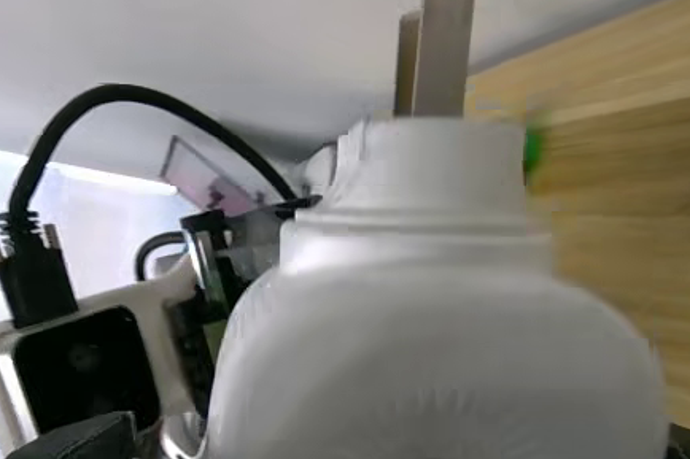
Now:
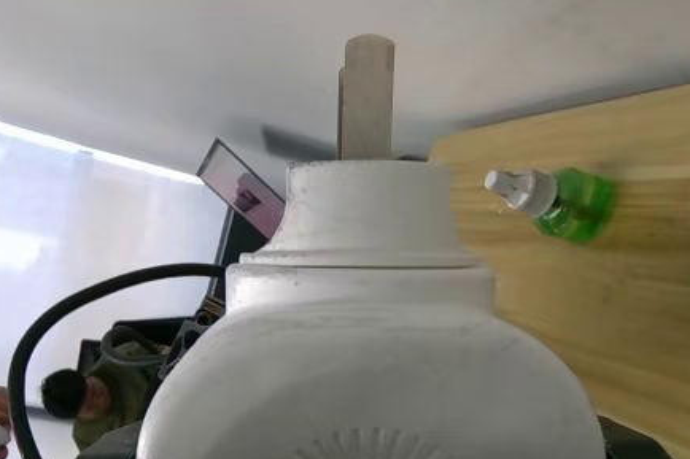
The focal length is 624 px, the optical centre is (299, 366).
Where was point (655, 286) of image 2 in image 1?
[583, 222]
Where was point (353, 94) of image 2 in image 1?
moved
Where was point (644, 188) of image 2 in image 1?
[567, 130]
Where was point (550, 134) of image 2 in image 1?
[483, 93]
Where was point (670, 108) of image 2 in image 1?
[584, 51]
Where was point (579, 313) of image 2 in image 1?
hidden
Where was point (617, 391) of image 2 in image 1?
hidden
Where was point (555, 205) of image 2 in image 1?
hidden
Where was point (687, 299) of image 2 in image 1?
[612, 229]
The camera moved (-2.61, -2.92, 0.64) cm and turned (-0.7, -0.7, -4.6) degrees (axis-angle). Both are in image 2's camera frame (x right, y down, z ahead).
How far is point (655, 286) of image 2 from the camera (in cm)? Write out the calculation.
Same point in image 1: (583, 222)
Lens distortion: small
Corrected for the turn = (583, 222) rotated by (0.7, 0.7, 4.6) degrees = (604, 237)
Disparity in x = 604 − 655 = -51 px
Pixels from centre = 604 − 299 = 305 px
Depth = (focal length × move right − pixels from centre × move ahead) ÷ disparity = (624 × (-2.61) − 305 × 0.64) ÷ (-51) = (-1628.64 − 195.2) ÷ (-51) = -1823.84 ÷ (-51) = 35.8 cm
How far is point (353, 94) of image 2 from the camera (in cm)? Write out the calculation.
Same point in image 1: it moved, so can't triangulate
Depth ≈ 8.5 cm
